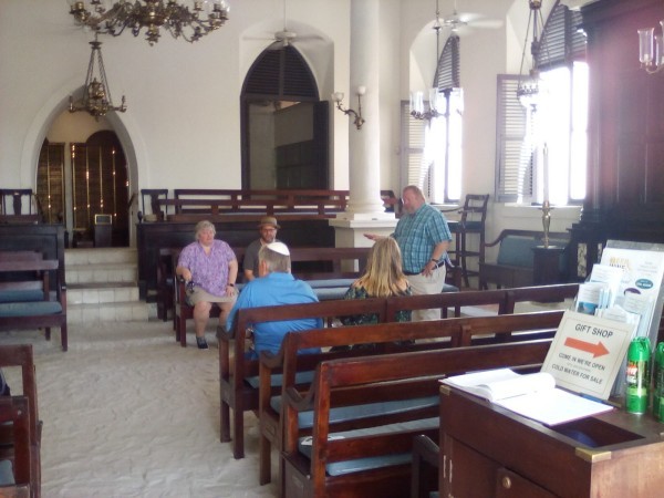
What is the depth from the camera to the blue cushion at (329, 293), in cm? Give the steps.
Opposite edges: (314, 290), (348, 288)
True size across the view ~ 30.8 cm
Size in the image = sqrt((348 - 314)**2 + (290 - 288)**2) = 34 px
Focal length ~ 720 px
Depth = focal length * true size / size in the image = 720 * 30.8 / 34 = 652.2 cm
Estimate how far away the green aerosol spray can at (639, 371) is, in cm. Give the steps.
Opposite edges: (639, 336), (636, 414)
True size across the view ~ 17.8 cm
Size in the image = sqrt((639 - 636)**2 + (414 - 336)**2) = 78 px
Depth = focal length * true size / size in the image = 720 * 17.8 / 78 = 164.3 cm
